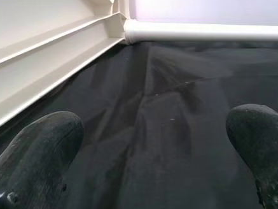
What's the z-distance of the leg at (x=229, y=33) from the camera?
52.0 cm
What distance is there between the cloth at (x=186, y=155) and the leg at (x=229, y=33)?
40.4 cm
Where along the depth axis is the cloth at (x=186, y=155), counting from the camera?
19.1 cm
camera to the point at (x=128, y=179) distance pls
17.1 cm
Estimate how far from the lens the point at (x=186, y=118) is.
23.8 cm
